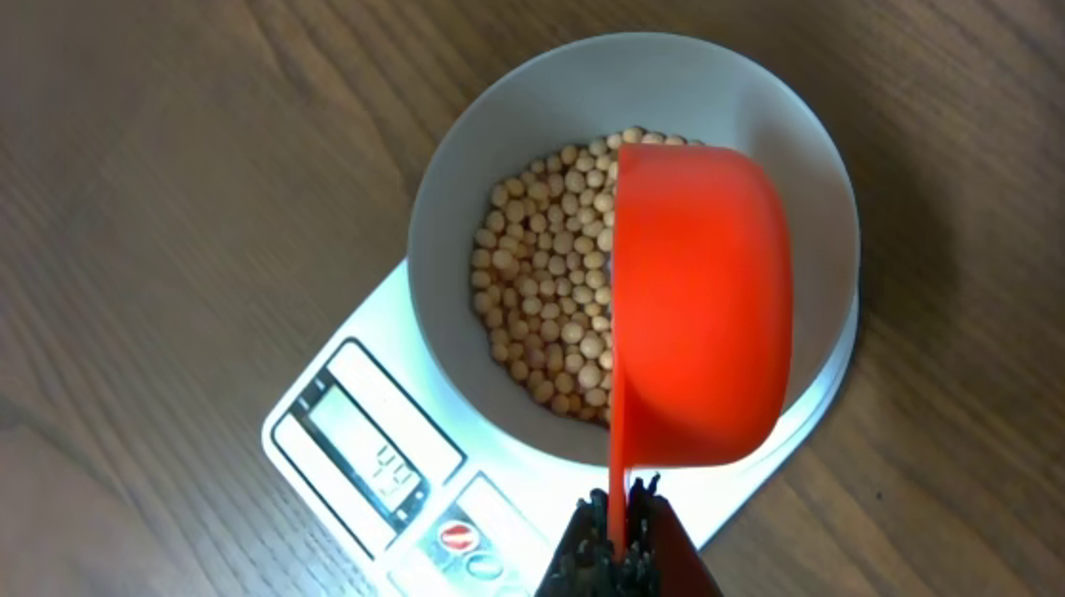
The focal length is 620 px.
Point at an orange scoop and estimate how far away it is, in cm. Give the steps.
Position in the image: (701, 275)
Endpoints: (612, 351), (790, 353)
Size in pixels = √((790 − 612)² + (353 − 351)²) = 178 px
Real size ≈ 2.9 cm
Depth = focal length × real size / size in pixels = 620 × 2.9 / 178 = 10.1 cm
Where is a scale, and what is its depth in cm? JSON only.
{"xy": [443, 502], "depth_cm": 22.6}
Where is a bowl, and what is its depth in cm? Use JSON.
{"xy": [663, 82], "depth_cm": 18.1}
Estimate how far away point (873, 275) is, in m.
0.234
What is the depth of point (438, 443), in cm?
22.7
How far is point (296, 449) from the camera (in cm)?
24.0
